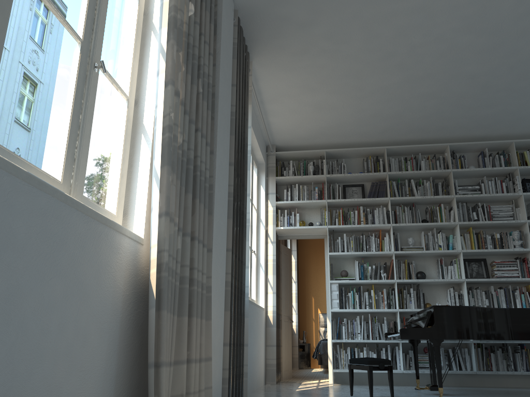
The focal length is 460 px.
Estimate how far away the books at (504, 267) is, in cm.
590.9
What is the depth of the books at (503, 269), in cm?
590.3
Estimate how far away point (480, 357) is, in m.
5.632
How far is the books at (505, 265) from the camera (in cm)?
591.6
